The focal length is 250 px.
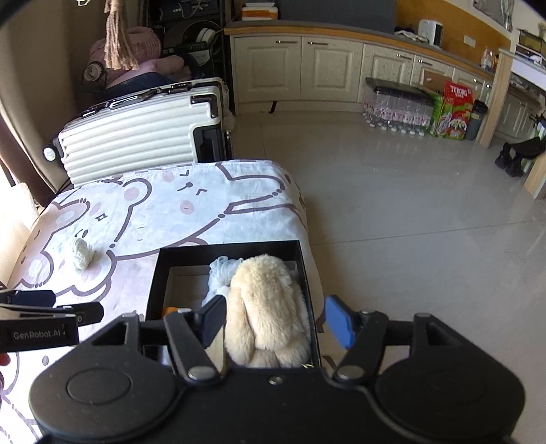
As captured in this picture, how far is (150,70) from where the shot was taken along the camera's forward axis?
23.73 inches

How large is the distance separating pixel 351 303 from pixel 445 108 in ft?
4.320

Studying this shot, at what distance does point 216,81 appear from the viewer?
1.928 ft

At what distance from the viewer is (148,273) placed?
0.390 m

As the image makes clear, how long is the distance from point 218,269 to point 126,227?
0.277m

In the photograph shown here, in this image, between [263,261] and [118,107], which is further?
[118,107]

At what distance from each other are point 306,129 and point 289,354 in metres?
1.143

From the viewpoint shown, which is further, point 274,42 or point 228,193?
point 274,42

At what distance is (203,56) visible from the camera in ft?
3.118

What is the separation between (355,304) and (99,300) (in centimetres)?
52.3

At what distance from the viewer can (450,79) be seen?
115.9 cm

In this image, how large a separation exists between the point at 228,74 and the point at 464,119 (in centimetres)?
144.0

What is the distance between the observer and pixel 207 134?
0.570 meters

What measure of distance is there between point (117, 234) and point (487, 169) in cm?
167.4

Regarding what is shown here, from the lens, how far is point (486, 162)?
110.0 centimetres

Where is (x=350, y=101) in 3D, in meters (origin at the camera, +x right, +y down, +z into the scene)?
(0.431, -0.809, 1.321)

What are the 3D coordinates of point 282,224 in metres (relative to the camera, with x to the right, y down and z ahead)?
(0.009, -0.024, 0.469)

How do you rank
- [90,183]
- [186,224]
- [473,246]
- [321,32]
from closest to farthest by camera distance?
1. [186,224]
2. [90,183]
3. [473,246]
4. [321,32]

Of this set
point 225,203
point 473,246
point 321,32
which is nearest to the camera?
point 225,203

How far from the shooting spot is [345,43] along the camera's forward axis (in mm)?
1051

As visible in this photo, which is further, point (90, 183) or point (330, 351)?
point (90, 183)

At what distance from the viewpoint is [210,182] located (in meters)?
0.560

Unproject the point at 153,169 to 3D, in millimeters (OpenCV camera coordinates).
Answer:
(-322, -177, 588)
